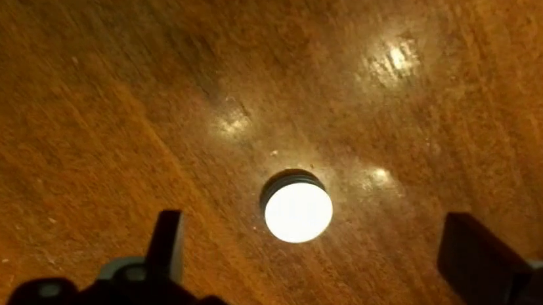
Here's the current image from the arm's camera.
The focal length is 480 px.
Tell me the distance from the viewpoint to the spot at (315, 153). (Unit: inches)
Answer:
11.7 in
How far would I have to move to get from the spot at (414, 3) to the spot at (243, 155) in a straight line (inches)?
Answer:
4.9 in
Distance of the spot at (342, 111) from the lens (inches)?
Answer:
11.4 in
